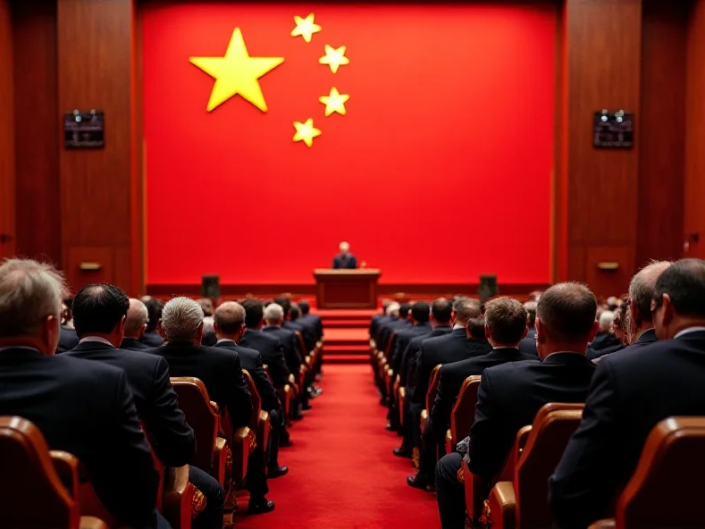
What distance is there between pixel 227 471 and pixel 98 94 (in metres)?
11.1

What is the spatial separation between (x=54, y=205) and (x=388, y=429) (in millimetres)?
9440

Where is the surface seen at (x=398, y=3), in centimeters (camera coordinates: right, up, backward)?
(82, 468, -1370)

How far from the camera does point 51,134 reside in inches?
519

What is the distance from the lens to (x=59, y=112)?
12.9 metres

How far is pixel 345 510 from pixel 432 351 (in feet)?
2.91

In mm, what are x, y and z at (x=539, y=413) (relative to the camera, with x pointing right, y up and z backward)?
(450, -358, -1842)

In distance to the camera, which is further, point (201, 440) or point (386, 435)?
point (386, 435)

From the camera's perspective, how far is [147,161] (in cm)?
1363

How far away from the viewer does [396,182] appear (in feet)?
45.2

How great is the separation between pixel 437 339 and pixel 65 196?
10.6 meters

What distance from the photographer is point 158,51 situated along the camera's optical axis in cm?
1359

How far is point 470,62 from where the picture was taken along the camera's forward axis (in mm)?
13699

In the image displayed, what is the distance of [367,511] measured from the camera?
3.73 m

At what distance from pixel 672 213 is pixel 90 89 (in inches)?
405

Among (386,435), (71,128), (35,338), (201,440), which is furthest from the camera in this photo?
(71,128)

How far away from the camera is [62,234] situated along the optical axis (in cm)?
1292

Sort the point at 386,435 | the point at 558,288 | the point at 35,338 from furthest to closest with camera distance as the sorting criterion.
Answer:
the point at 386,435, the point at 558,288, the point at 35,338

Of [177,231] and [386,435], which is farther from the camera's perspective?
[177,231]

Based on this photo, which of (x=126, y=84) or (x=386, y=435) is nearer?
(x=386, y=435)

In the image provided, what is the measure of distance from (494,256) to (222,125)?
541 centimetres

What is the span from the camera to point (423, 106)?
13740mm

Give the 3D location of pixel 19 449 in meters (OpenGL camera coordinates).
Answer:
(-0.60, -0.33, -1.38)
